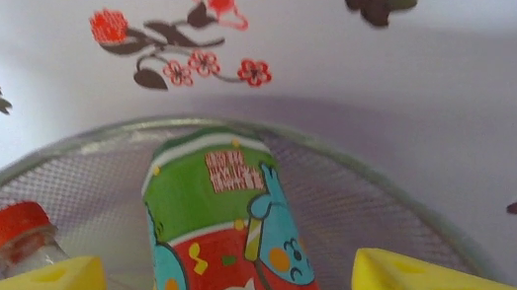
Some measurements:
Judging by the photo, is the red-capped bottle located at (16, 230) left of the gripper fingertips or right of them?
left
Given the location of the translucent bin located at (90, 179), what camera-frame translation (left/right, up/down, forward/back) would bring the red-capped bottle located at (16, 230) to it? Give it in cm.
2.6 cm right, then 2.0 cm up, then 2.8 cm forward
